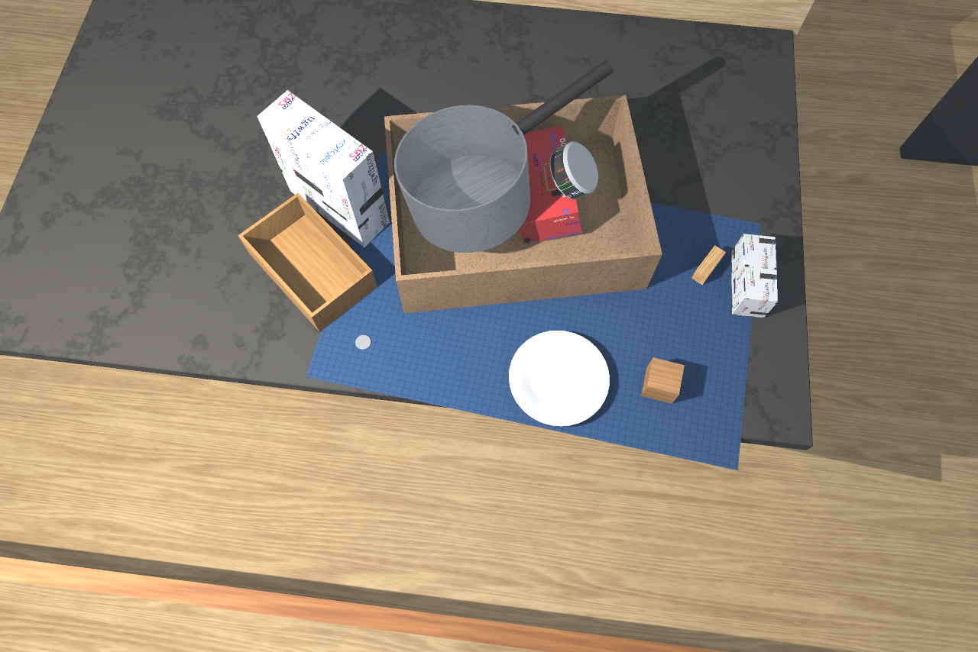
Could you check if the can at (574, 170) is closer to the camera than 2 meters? yes
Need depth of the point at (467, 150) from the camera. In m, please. Roughly 1.23 meters.
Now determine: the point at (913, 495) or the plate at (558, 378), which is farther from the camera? It's the point at (913, 495).
